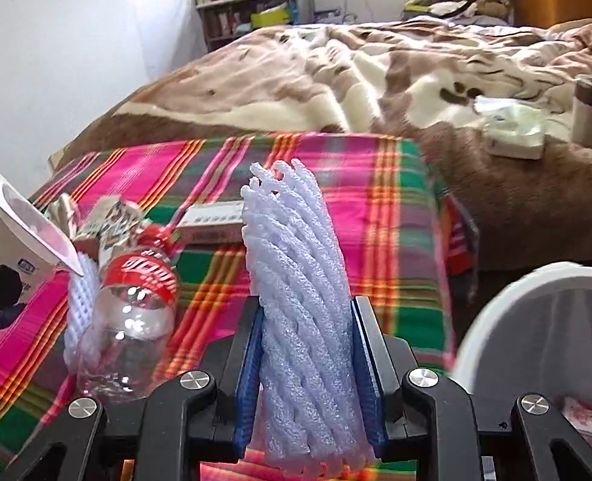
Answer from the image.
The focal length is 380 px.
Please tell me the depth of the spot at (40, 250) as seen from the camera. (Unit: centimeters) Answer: 13.7 cm.
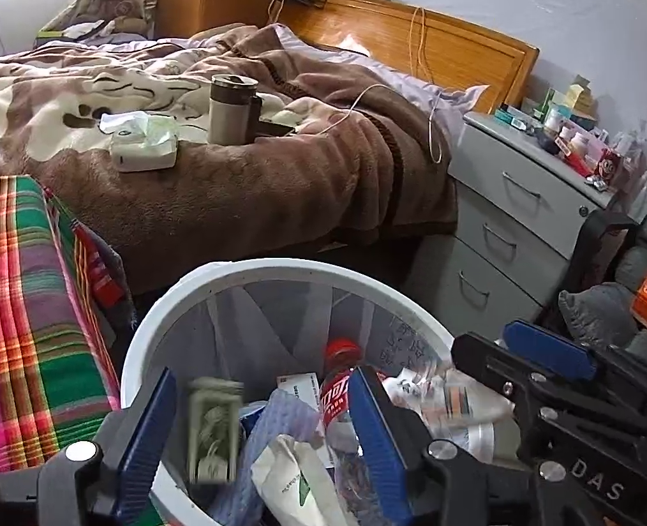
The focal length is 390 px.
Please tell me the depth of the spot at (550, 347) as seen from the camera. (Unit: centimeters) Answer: 17.5 cm.
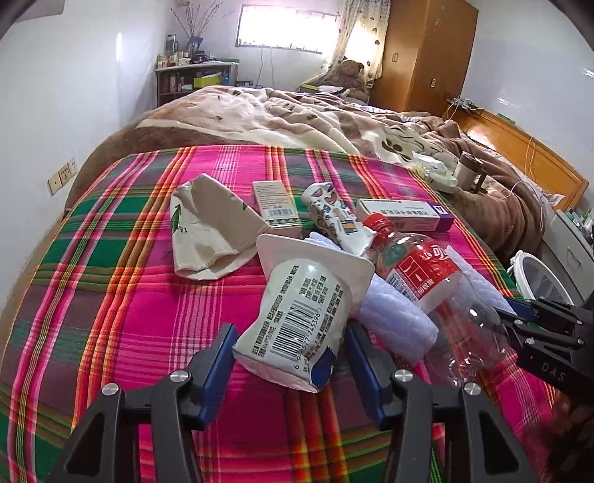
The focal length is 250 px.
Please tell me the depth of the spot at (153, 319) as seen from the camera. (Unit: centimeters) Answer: 14.4 cm.
